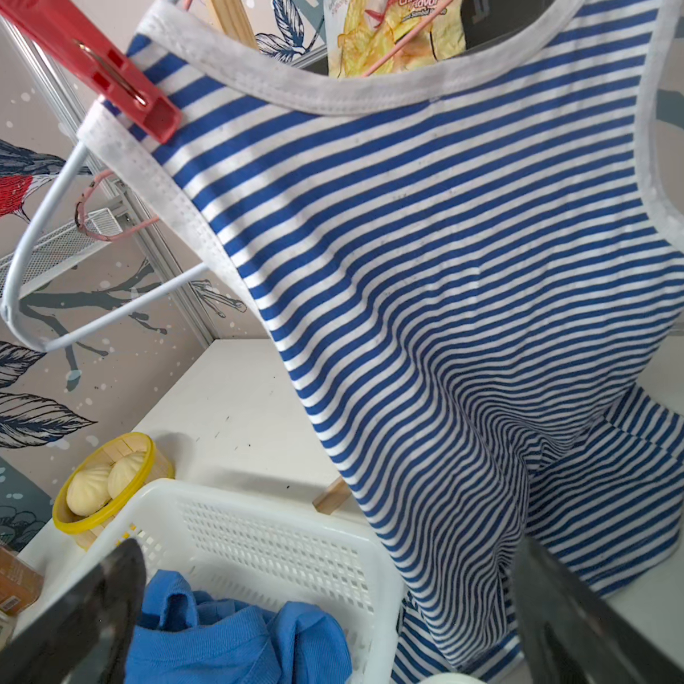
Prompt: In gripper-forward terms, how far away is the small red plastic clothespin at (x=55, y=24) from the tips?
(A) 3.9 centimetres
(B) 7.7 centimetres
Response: B

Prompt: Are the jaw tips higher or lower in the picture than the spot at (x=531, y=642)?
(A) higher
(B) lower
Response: A

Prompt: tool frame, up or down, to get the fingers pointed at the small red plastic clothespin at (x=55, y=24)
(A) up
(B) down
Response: A

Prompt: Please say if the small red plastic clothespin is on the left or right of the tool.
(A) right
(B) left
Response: B

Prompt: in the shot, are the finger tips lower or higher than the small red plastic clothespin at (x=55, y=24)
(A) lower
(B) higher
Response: A

